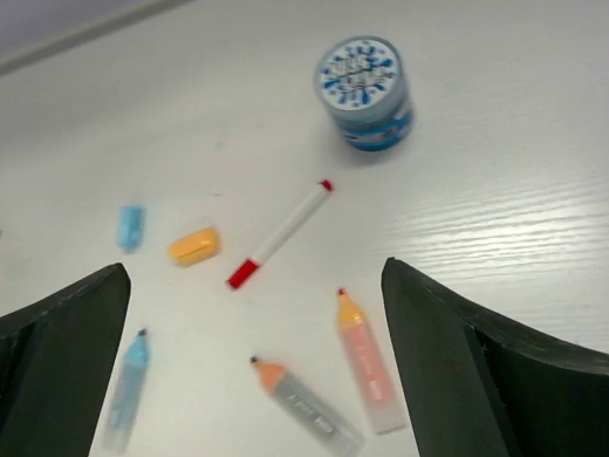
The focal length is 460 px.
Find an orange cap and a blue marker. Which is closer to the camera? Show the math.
Orange cap: pixel (272, 373), depth ≈ 36.0 cm
Blue marker: pixel (131, 379), depth ≈ 40.8 cm
Compare the depths: 36.0 < 40.8
Answer: orange cap
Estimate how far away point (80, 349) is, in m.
0.111
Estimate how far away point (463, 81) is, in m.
0.377
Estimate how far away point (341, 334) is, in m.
0.353
